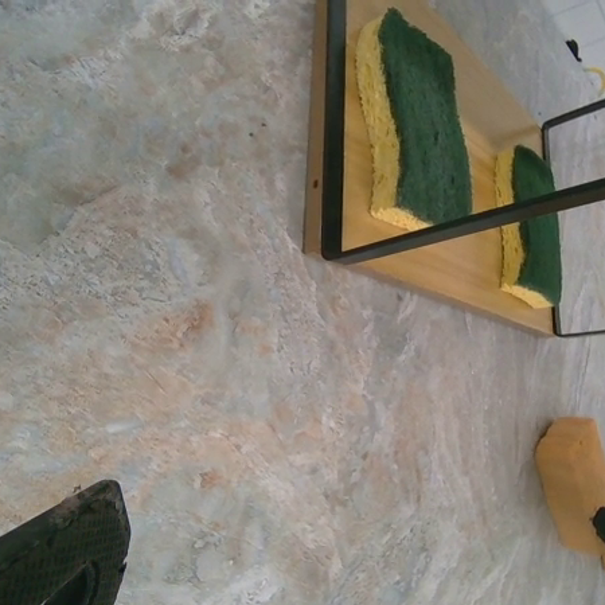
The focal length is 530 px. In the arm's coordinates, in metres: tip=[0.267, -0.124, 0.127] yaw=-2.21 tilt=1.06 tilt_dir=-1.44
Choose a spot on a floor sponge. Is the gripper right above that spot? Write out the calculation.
Floor sponge: pixel (406, 81)
Spot straight below the gripper: (88, 469)
Offset right in the picture ≈ 0.129 m
Offset up in the picture ≈ 0.190 m
Picture right, in the arm's axes = (cos(yaw), sin(yaw)) = (cos(-2.21), sin(-2.21)) = (-0.597, -0.803)
Picture up, in the arm's axes = (-sin(yaw), cos(yaw)) = (0.803, -0.597)
Move = offset right * picture right + offset up * picture up = 0.129 * (-0.597, -0.803) + 0.190 * (0.803, -0.597) = (0.076, -0.217) m
Goal = tip + move = (0.267, -0.124) + (0.076, -0.217) = (0.343, -0.341) m
Length of the move = sqrt(0.076^2 + (-0.217)^2) = 0.230 m
Lined up (within 0.02 m)? 0.230 >= 0.02, so no
